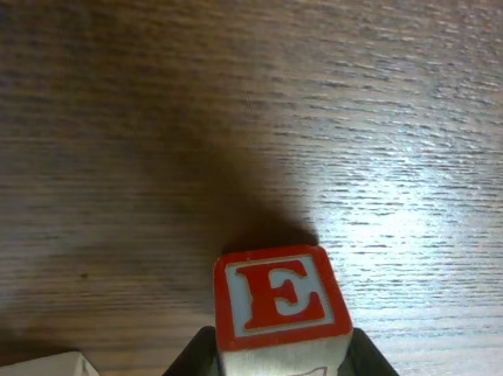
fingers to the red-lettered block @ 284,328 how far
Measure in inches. 0.7 in
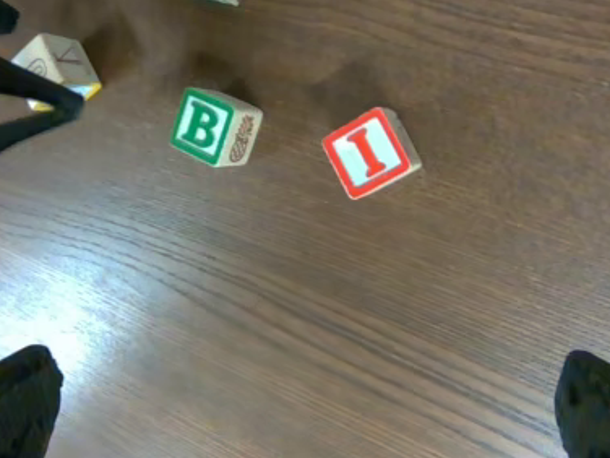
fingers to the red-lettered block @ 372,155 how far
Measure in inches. 5.4 in
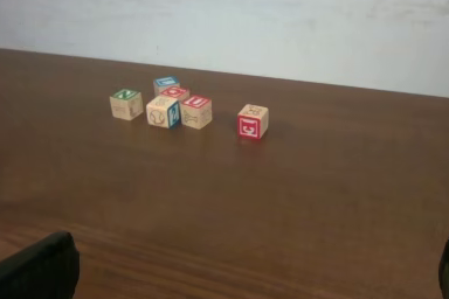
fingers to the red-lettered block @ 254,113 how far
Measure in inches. 15.0 in
